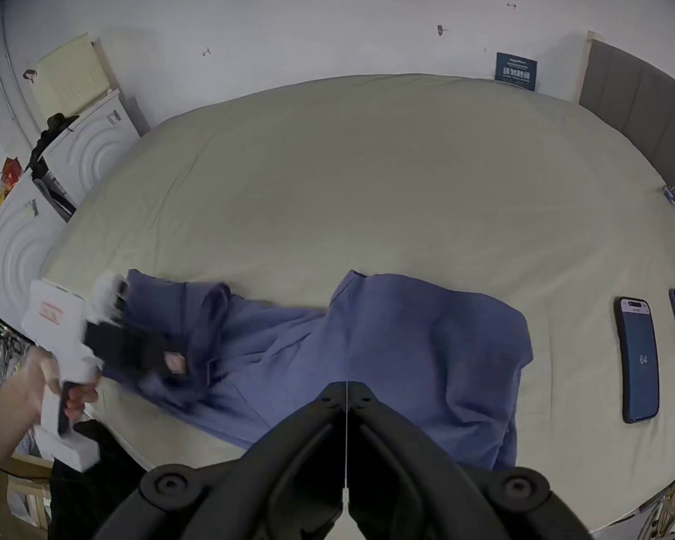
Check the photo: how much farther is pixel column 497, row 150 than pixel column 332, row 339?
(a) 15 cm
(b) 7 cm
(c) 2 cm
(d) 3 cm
(a)
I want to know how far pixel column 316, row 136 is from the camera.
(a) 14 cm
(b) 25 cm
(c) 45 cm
(c)
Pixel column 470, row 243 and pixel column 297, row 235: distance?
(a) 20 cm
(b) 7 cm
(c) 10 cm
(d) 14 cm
(a)
